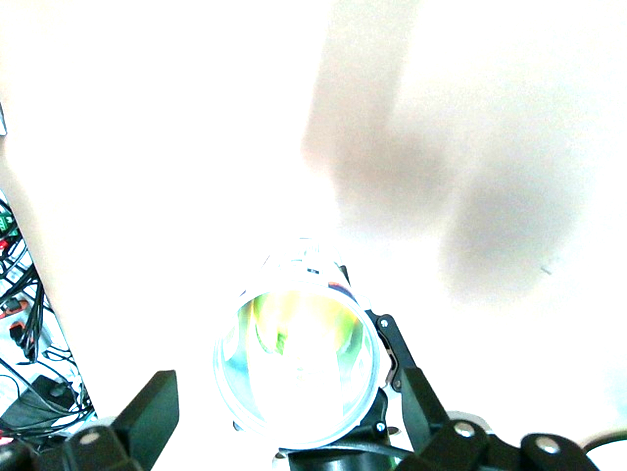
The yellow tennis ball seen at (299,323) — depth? Its depth is about 25.3 centimetres.
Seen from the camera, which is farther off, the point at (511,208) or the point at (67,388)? Looks like the point at (67,388).
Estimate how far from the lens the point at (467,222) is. The camera is 43.9 centimetres from the point at (467,222).
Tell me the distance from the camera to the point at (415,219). I'd say 44.2 centimetres.
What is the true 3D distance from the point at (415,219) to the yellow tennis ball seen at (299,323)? It comes to 24.2 centimetres.
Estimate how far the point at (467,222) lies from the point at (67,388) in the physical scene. Around 77.4 centimetres.
